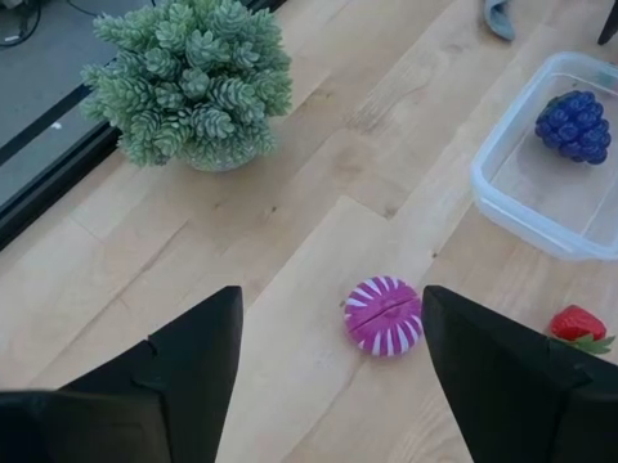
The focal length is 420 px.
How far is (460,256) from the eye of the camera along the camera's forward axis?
33.3cm

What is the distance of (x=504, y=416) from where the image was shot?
2.87 inches

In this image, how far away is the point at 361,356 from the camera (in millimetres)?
301

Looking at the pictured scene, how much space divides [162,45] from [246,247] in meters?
0.160

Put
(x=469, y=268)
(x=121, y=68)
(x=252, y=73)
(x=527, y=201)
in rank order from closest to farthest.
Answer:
(x=121, y=68) → (x=252, y=73) → (x=469, y=268) → (x=527, y=201)

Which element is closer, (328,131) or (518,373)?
(518,373)

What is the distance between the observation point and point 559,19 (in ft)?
1.482

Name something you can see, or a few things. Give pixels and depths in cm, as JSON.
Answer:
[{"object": "magenta ball", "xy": [384, 317], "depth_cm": 27.6}]

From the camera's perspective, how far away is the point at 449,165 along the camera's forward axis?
0.373 m

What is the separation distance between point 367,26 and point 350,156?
176mm

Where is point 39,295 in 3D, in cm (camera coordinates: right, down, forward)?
(-22.0, 5.2, 33.0)

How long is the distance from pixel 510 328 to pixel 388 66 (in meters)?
0.399

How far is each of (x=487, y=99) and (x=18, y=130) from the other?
6.015 feet

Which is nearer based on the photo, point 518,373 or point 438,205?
point 518,373

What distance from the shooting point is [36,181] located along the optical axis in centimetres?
35.9

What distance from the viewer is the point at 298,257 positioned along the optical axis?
338mm

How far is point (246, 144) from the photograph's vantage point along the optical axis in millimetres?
307

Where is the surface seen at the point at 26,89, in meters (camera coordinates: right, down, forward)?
(-1.201, -0.605, 1.727)
